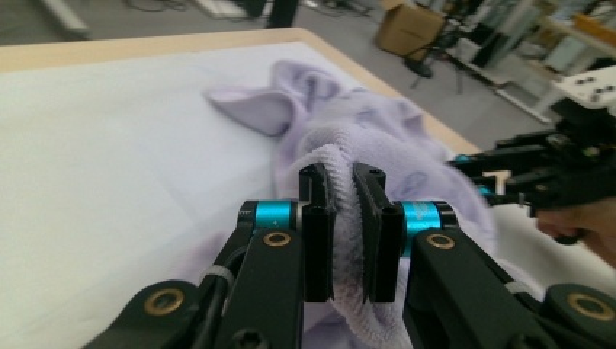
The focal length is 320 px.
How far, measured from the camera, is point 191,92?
314 mm

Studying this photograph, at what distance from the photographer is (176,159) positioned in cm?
24.8

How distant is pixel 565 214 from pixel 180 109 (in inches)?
13.99

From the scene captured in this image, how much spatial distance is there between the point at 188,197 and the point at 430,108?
215.3 centimetres

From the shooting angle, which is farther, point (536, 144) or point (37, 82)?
point (536, 144)

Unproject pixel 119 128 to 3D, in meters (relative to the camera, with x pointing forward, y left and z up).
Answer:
(0.250, 0.150, 0.037)

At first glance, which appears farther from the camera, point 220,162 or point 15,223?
point 220,162

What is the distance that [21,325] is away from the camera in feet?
0.48

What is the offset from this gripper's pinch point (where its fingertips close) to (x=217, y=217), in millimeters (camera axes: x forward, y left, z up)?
(111, 74, -23)

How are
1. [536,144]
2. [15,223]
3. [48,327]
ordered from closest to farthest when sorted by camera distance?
[48,327], [15,223], [536,144]

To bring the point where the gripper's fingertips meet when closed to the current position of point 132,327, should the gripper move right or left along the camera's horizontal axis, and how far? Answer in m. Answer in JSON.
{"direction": "left", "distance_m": 0.038}

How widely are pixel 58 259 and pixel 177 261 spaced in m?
0.06

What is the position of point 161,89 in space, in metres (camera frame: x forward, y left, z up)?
(0.303, 0.141, 0.082)

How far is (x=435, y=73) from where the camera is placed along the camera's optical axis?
265.6 centimetres

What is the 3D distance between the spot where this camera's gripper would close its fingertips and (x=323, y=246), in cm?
3.4

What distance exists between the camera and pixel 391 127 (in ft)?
0.82

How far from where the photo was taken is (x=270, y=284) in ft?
0.19

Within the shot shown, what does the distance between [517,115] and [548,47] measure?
1.45 m

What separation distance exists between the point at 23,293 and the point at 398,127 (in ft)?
0.84

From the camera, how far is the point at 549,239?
35.0 cm

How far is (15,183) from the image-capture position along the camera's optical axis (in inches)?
7.55

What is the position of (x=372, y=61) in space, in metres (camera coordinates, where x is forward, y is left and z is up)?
(2.370, -0.484, 0.848)

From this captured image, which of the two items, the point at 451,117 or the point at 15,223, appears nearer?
the point at 15,223

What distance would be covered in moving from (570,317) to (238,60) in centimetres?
40.1

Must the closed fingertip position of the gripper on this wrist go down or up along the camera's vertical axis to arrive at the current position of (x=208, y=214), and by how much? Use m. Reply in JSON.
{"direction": "down", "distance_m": 0.021}

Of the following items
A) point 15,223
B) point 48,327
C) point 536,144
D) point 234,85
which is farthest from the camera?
point 234,85

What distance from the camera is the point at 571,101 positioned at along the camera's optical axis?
0.862 ft
